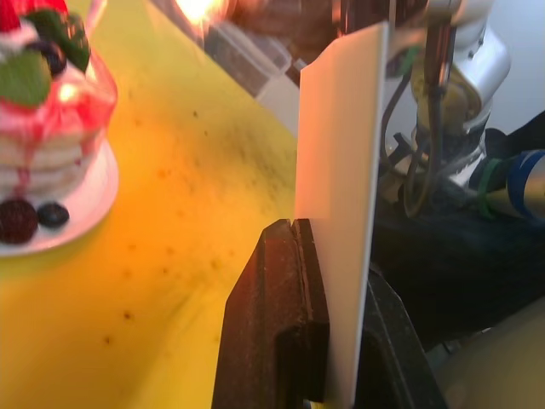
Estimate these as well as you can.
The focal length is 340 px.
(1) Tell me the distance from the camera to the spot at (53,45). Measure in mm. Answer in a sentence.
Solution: It's roughly 127 mm from the lens.
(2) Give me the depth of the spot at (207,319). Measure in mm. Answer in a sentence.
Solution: The depth is 200 mm.
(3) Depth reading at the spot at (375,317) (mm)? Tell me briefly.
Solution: 61 mm or so.
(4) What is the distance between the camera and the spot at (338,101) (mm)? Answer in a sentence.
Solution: I'd estimate 64 mm.
